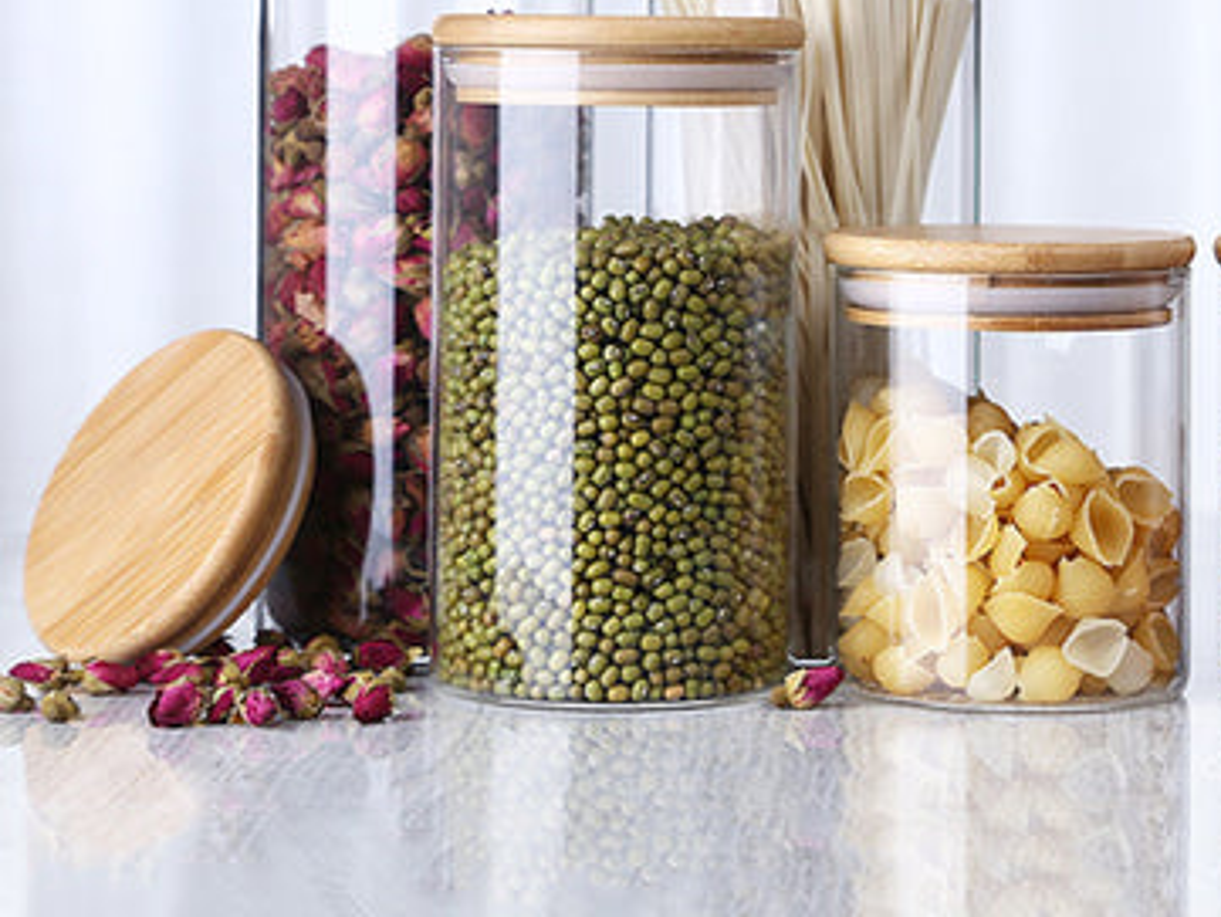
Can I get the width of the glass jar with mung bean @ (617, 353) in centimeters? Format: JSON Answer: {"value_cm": 8.5}
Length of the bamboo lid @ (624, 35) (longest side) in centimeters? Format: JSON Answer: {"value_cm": 8.9}
